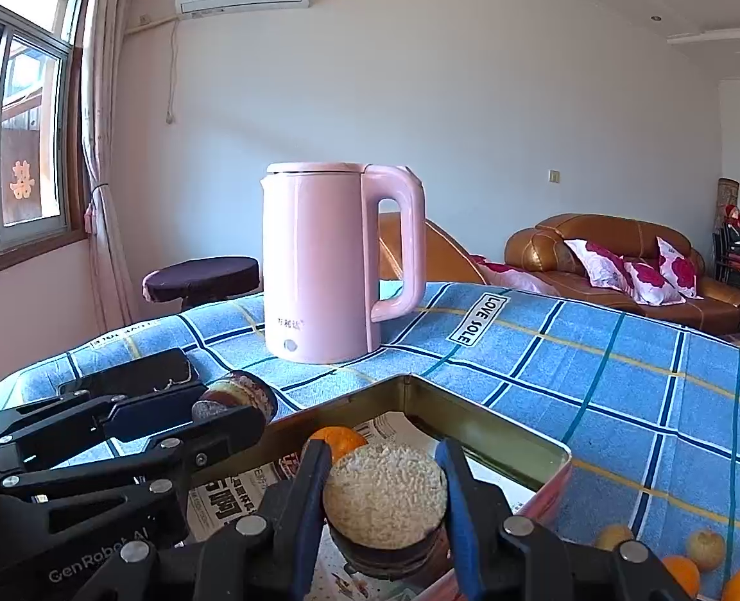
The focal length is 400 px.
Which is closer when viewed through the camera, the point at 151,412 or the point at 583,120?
the point at 151,412

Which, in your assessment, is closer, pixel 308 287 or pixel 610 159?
pixel 308 287

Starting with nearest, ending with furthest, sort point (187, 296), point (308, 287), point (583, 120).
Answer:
1. point (308, 287)
2. point (187, 296)
3. point (583, 120)

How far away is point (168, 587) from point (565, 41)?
336.4 centimetres

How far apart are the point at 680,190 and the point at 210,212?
3.867 m

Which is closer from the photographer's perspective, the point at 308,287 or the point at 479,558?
the point at 479,558

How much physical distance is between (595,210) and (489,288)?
2725 mm

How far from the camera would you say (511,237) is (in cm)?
251.8

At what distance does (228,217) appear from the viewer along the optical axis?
2.176 m

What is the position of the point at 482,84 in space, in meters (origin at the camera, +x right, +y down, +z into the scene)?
(0.721, -1.444, 2.251)

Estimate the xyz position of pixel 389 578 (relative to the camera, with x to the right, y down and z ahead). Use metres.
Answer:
(0.005, 0.081, 0.094)

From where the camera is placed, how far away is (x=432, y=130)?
89.61 inches

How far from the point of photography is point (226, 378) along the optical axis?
0.178m

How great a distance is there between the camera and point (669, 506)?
180 mm

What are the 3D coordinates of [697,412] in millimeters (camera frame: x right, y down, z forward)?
(296, 90, 254)

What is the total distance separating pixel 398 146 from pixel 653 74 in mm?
2622

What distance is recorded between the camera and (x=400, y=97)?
2.188 m

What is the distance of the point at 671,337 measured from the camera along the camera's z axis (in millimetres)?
335

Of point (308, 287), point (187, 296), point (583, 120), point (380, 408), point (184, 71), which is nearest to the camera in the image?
point (380, 408)

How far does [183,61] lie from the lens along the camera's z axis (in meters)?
1.856

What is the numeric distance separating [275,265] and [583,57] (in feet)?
10.430

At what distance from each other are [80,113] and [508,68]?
2.592 metres

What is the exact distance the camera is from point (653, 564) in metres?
0.050
